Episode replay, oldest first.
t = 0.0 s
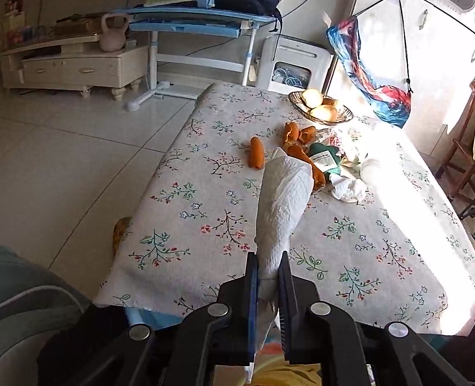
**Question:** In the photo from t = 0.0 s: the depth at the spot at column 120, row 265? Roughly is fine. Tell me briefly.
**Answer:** 22 centimeters.

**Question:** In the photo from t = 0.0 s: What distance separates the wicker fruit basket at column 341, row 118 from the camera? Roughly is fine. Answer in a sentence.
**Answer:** The wicker fruit basket at column 341, row 118 sits about 50 centimeters away.

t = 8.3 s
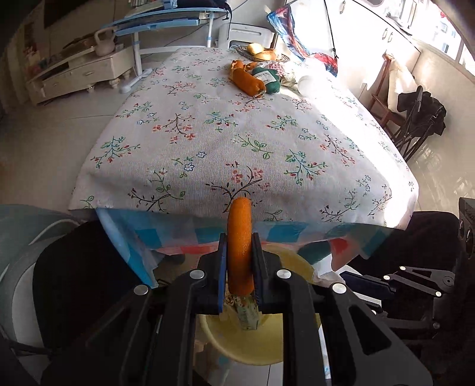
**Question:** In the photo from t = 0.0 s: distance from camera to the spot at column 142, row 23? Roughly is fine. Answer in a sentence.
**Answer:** The depth is 97 centimeters.

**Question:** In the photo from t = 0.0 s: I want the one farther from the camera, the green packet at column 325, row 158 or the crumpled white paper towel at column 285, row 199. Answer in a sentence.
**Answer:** The farther one is the green packet.

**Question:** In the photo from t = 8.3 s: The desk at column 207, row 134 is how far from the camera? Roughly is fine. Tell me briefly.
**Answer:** Somewhere near 19 centimeters.

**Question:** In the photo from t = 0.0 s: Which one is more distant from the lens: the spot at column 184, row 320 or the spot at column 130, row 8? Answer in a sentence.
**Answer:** The spot at column 130, row 8 is deeper.

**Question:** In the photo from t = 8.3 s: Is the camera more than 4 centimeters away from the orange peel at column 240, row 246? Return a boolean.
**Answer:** True

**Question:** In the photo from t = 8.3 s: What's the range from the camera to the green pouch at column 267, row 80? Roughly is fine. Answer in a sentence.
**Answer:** The green pouch at column 267, row 80 sits about 26 centimeters away.

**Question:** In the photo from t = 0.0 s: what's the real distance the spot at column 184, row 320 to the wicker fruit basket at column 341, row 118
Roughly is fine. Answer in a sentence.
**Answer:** It comes to 53 centimeters.

